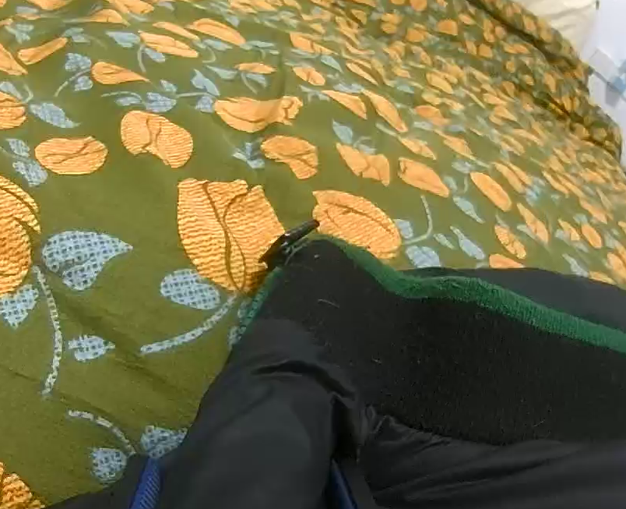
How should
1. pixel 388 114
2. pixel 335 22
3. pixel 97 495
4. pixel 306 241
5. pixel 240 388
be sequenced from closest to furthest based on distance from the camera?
pixel 97 495 → pixel 240 388 → pixel 306 241 → pixel 388 114 → pixel 335 22

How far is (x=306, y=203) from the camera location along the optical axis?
0.644 ft

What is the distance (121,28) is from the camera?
0.910 ft

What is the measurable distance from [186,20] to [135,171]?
0.864 ft

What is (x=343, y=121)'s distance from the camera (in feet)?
0.966

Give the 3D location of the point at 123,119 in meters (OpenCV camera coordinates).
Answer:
(-0.074, -0.058, 0.183)

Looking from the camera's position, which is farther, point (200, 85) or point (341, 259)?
point (200, 85)

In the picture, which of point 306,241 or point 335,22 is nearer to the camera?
point 306,241

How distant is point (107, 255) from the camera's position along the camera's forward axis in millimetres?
124

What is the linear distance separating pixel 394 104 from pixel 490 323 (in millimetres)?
295

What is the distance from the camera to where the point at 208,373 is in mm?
117

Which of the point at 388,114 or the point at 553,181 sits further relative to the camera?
the point at 553,181

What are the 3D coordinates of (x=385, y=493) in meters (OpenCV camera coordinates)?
(0.021, 0.061, 0.115)

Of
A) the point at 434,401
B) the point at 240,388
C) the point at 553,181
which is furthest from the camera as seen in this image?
the point at 553,181

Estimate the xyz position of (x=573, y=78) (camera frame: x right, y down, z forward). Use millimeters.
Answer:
(781, -555, 1225)

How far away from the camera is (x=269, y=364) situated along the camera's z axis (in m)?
0.117

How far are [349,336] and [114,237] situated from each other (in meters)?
0.073

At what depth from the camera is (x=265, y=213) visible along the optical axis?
17.7 centimetres

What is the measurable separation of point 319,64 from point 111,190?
0.948 ft

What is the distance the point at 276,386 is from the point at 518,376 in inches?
3.15

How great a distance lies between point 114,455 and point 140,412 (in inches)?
0.49

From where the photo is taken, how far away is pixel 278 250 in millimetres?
159

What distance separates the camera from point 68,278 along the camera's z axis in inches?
4.43
